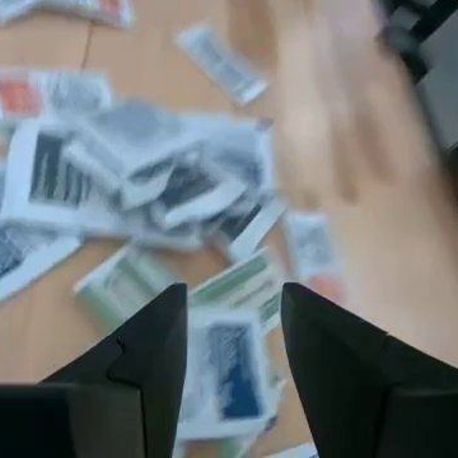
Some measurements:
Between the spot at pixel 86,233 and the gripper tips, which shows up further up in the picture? the spot at pixel 86,233
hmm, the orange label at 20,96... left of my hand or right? left
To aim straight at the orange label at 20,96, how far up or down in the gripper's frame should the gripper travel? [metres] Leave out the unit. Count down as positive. -0.050
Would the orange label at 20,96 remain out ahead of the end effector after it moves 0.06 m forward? yes
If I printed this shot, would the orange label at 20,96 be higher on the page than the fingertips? yes
